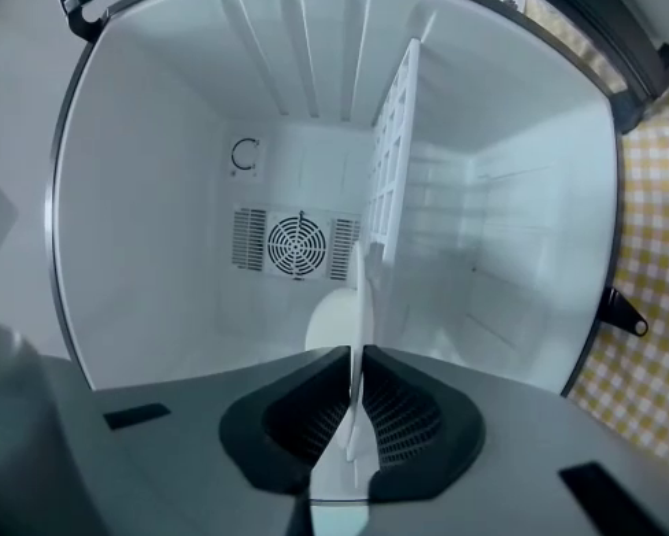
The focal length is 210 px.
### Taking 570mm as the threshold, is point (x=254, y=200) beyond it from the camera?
No

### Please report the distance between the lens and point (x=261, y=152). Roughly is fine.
About 257mm

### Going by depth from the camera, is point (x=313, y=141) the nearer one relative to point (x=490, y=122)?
No

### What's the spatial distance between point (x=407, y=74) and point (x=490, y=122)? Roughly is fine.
About 138mm

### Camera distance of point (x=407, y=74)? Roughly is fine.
About 96mm

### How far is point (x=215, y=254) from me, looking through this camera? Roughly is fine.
About 293mm

